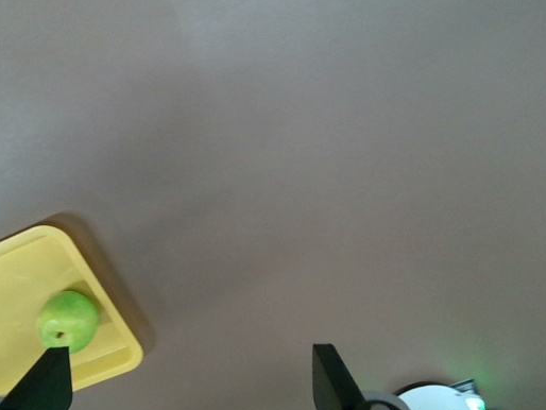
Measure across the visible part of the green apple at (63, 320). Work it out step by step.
Physical span ≈ 7.6 cm
Edge pixels: (40, 314), (95, 328)
Apparent span = √((95 − 40)² + (328 − 314)²) = 57 px
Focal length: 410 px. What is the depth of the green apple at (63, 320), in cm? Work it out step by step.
Distance = focal length × physical span / apparent span = 410 × 7.6 / 57 = 54.7 cm
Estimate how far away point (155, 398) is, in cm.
68.9
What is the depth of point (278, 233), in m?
0.57
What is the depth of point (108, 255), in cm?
58.4
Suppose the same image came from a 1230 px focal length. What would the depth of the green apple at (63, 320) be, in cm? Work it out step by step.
Distance = focal length × physical span / apparent span = 1230 × 7.6 / 57 = 164.0 cm
